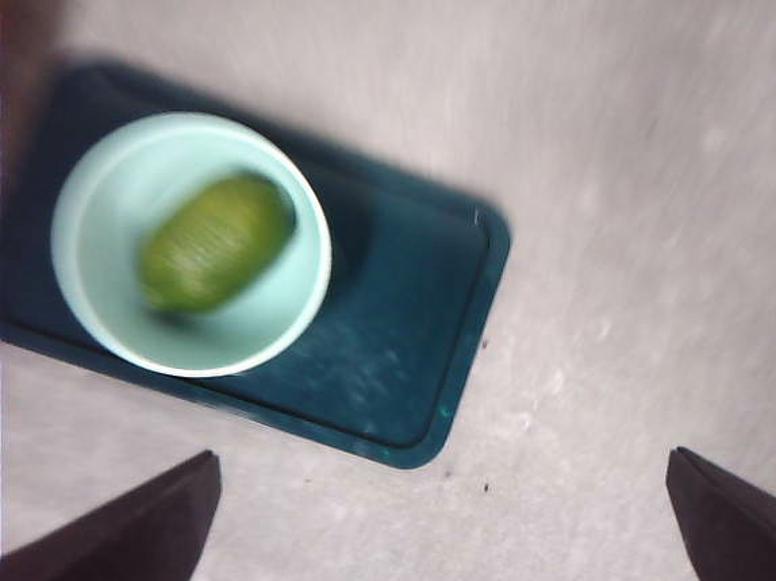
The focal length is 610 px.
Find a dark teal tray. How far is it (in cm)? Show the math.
Pixel: (368, 385)
Opposite edges: (17, 187), (479, 340)
Apparent size = √((479 - 17)² + (340 - 187)²) = 487 px
Real size ≈ 26.6 cm
Distance = focal length · real size / apparent size = 610 · 26.6 / 487 = 33.3 cm
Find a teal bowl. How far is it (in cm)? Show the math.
Pixel: (149, 165)
Opposite edges: (191, 114), (191, 376)
Apparent size = 376 - 114 = 262 px
Real size ≈ 12.2 cm
Distance = focal length · real size / apparent size = 610 · 12.2 / 262 = 28.4 cm
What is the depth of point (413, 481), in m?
0.352
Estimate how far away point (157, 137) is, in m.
0.284
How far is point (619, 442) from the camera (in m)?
0.368
